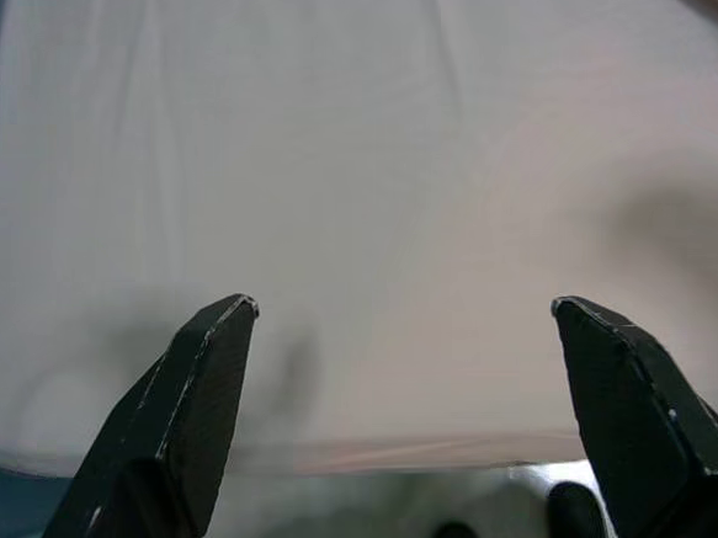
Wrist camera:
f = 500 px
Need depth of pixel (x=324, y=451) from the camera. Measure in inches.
14.8 in
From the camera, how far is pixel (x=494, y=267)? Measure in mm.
332 mm
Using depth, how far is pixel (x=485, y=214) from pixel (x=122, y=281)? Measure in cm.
27.9 cm
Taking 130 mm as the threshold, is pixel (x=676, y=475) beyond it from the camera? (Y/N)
N
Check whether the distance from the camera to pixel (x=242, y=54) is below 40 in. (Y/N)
Y
